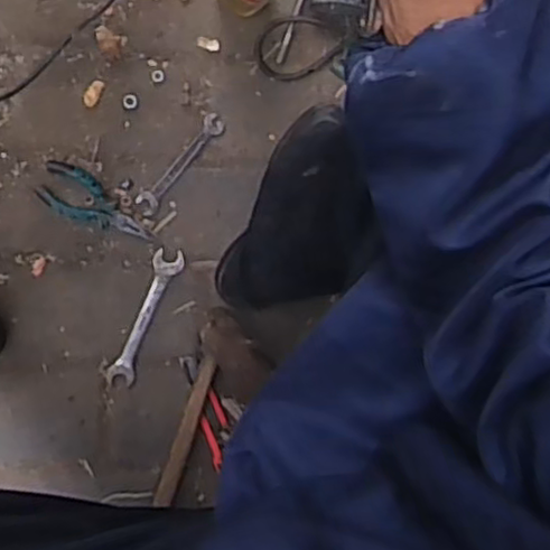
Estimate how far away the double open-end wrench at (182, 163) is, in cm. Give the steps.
Edge pixels: (219, 116), (139, 212)
True size across the line of sight ≈ 15.1 cm
Size in the image = √((219 - 139)² + (212 - 116)²) = 125 px
Focal length ≈ 760 px
Depth = focal length · true size / size in the image = 760 · 15.1 / 125 = 91.8 cm
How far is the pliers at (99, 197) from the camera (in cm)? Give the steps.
Edge pixels: (36, 192), (153, 235)
True size across the line of sight ≈ 15.0 cm
Size in the image = √((153 - 36)² + (235 - 192)²) = 125 px
Depth = focal length · true size / size in the image = 760 · 15.0 / 125 = 91.2 cm
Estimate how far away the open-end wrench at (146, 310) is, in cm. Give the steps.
Edge pixels: (176, 251), (120, 383)
True size across the line of sight ≈ 17.5 cm
Size in the image = √((176 - 120)² + (383 - 251)²) = 143 px
Depth = focal length · true size / size in the image = 760 · 17.5 / 143 = 93.0 cm
